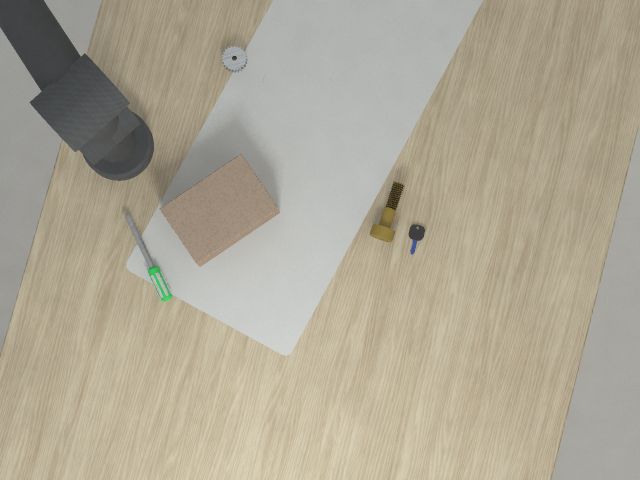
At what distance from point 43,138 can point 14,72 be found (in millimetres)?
138

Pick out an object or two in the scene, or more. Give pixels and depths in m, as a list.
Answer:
- box (220,210): 1.678 m
- bolt (388,215): 1.709 m

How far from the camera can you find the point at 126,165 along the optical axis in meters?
1.701

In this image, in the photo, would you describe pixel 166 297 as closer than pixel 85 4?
Yes

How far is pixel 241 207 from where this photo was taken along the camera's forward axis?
1678 mm

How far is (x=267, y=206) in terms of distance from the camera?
1.678 metres

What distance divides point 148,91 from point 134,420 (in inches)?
16.65

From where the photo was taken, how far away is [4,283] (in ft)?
8.231

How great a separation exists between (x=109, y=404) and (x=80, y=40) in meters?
1.043

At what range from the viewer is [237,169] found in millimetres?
1683

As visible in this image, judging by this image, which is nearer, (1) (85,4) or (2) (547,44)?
(2) (547,44)

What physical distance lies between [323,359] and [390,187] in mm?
237

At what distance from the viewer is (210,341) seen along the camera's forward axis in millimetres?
1716

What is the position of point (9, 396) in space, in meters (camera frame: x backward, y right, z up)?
(-1.709, -0.394, -0.199)

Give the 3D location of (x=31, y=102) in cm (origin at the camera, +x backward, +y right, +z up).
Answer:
(-133.8, -28.6, 13.6)

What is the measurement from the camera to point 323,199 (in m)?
1.733

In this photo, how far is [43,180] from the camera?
8.290 feet
